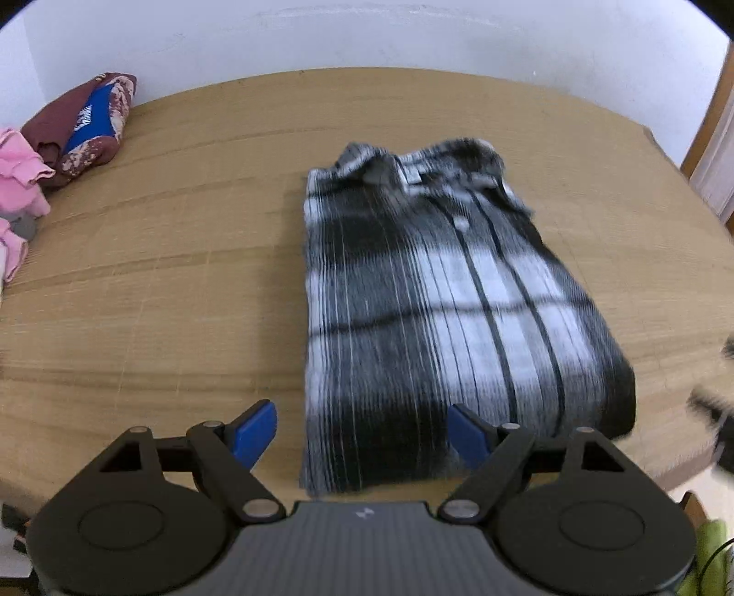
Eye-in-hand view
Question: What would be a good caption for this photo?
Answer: A robotic gripper faces a plaid garment spread out flat.

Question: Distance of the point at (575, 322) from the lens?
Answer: Approximately 7.7 inches.

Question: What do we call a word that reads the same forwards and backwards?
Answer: A word that reads the same in both directions is called a palindrome.

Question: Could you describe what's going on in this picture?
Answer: A black, grey and white plaid garment with a collar is laid out on a broad tan surface, with a dark two-armed gripper with blue tips in front of it. Pink fabric and a maroon bundle with a blue patch sit at the left, and a pale wall rises behind.

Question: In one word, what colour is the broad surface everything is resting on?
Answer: Tan

